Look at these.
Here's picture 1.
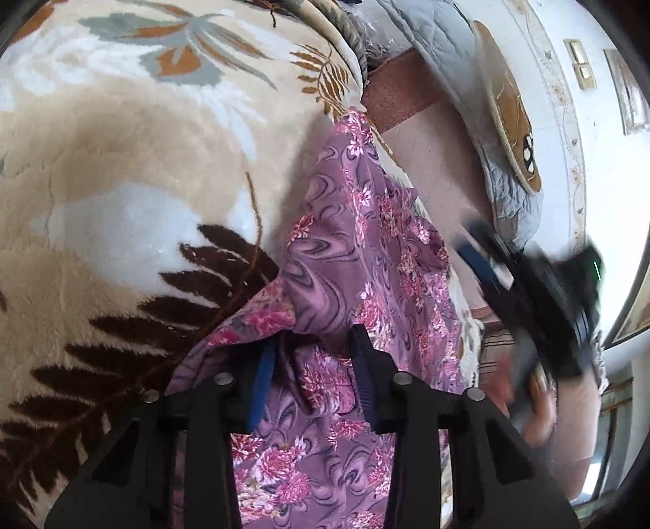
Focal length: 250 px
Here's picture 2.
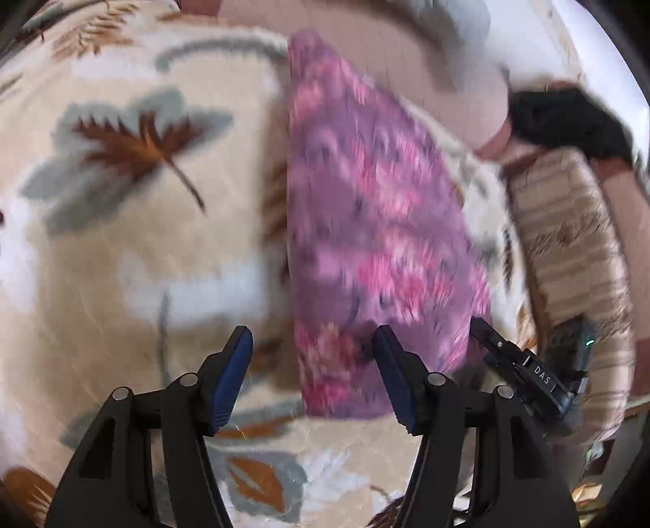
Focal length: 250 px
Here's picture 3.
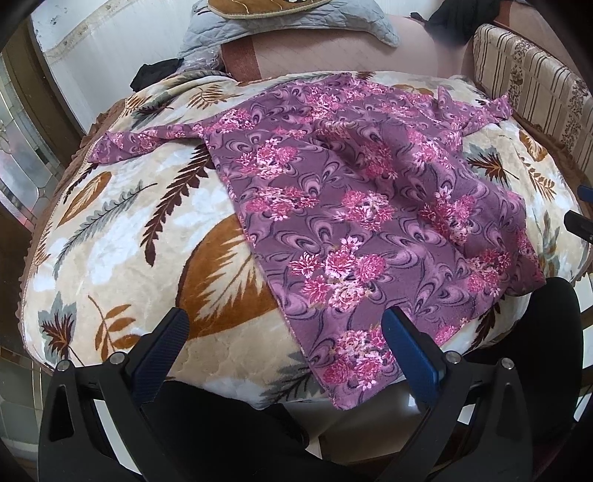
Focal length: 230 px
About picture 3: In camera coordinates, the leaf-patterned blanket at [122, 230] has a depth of 0.245 m.
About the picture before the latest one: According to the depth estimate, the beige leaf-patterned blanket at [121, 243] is 0.106 m from the camera.
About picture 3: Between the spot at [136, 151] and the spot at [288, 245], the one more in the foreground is the spot at [288, 245].
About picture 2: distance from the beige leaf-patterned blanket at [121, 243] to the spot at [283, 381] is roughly 0.126 m
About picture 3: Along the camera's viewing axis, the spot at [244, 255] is 0.212 m out.
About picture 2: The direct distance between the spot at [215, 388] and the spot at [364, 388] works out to 0.078 m.
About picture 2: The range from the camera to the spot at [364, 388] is 0.119 m.
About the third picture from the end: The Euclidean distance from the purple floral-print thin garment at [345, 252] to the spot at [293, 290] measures 0.035 m.
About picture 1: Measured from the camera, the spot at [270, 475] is 0.090 m away.
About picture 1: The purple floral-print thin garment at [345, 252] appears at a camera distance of 0.122 m.
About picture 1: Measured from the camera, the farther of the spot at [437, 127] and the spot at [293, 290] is the spot at [437, 127].
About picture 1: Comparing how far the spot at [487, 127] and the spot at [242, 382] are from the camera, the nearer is the spot at [242, 382].
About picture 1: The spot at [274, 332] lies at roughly 0.095 m from the camera.
